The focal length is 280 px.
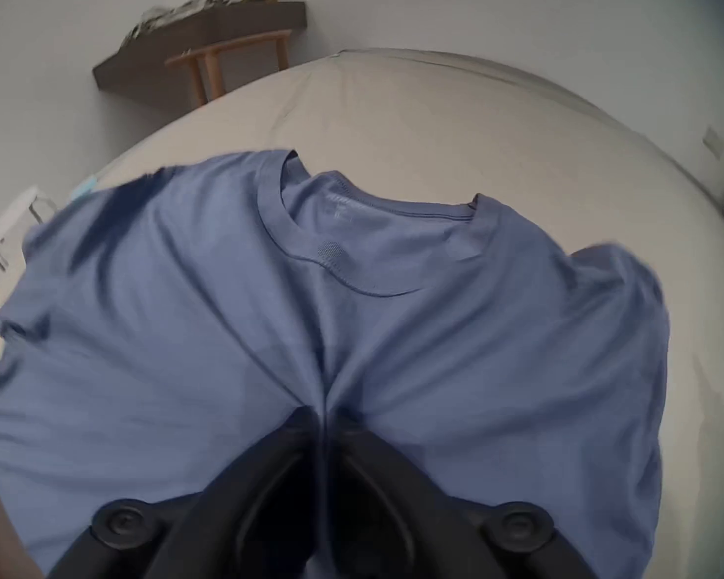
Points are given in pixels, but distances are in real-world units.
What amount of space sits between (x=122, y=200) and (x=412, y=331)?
26.5cm

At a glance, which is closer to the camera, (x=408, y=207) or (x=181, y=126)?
(x=408, y=207)

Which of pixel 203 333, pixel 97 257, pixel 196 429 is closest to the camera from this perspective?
pixel 196 429

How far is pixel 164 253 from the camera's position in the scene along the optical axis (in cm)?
15.7

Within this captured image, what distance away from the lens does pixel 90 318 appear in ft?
0.416

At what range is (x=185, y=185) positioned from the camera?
0.196 meters

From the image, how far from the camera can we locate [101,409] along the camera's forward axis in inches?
3.92

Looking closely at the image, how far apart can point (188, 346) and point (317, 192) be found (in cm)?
13.3

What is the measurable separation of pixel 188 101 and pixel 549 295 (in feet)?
6.927

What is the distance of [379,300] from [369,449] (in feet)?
0.273

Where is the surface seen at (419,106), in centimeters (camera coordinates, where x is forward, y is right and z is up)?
(35.4, 9.2, 26.7)

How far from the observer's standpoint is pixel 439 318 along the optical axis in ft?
0.462

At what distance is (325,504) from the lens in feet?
0.259

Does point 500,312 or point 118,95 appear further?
point 118,95

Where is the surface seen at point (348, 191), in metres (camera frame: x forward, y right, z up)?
(0.191, -0.009, 0.070)

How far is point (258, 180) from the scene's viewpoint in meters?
0.193

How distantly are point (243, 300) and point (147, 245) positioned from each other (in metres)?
0.104

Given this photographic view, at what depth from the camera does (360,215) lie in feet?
0.589

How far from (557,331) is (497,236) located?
0.071m

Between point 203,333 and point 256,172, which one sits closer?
point 203,333

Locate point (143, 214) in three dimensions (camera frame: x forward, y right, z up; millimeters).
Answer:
(185, -185, 66)

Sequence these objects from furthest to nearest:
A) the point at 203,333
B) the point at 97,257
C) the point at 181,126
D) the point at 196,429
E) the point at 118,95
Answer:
the point at 118,95 → the point at 181,126 → the point at 97,257 → the point at 203,333 → the point at 196,429

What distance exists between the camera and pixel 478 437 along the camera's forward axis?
0.111m
